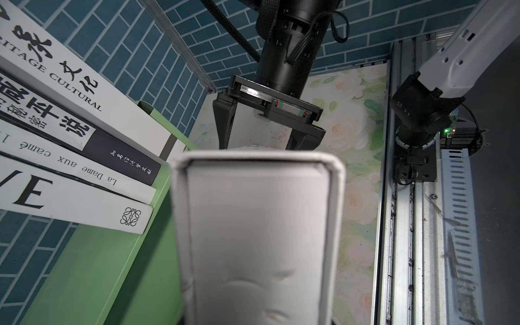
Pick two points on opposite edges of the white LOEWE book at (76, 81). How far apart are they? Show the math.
Physical span ~ 4.9 cm
Edges: (59, 103), (89, 66)
Apparent span = sqrt((89 - 59)**2 + (103 - 66)**2) = 48 px
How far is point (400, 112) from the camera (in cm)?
33.9
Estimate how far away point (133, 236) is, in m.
0.279
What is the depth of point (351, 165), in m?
0.458
